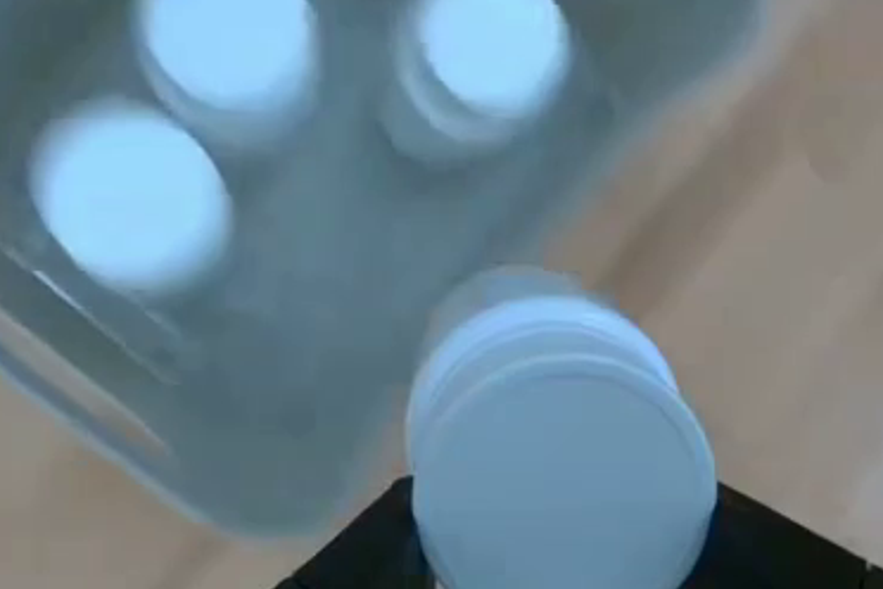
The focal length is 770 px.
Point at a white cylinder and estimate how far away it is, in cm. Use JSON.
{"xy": [226, 34], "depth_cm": 16.9}
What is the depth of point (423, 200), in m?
0.257
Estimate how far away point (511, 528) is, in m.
0.088
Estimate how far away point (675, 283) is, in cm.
28.7
